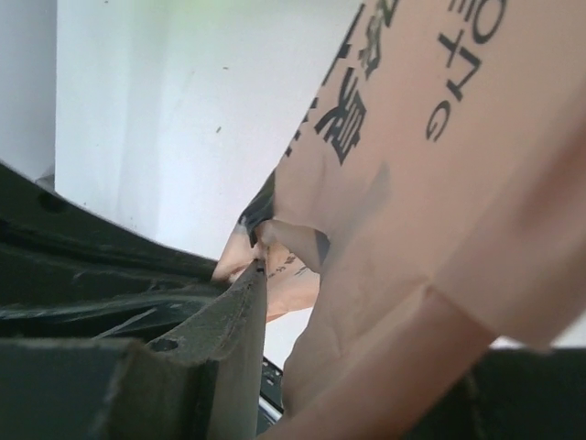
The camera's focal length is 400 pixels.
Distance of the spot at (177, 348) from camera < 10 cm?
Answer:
yes
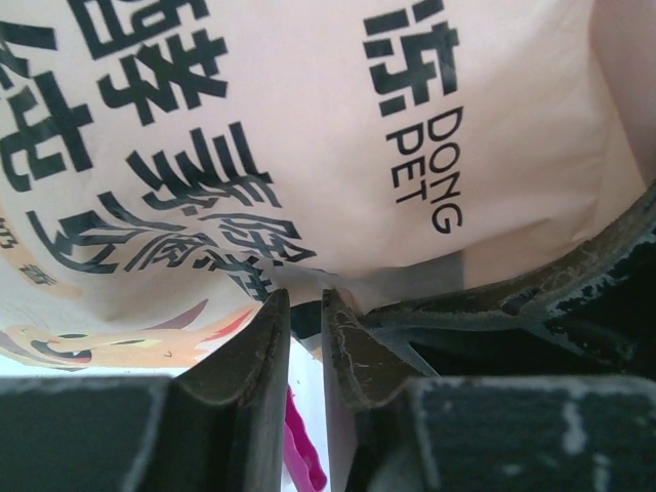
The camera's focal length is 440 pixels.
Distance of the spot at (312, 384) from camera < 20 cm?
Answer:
no
